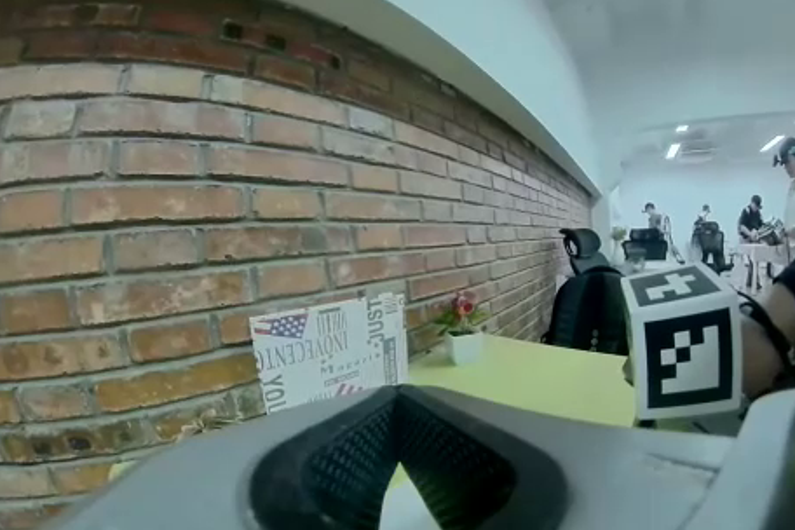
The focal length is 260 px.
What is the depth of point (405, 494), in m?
0.21
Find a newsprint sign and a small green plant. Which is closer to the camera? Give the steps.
Newsprint sign: at (333, 349), depth ≈ 38.4 cm
Small green plant: at (464, 316), depth ≈ 51.3 cm
Comparison: 38.4 < 51.3
Closer to the camera: newsprint sign
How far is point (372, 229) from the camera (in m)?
0.50
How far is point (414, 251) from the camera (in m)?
0.57
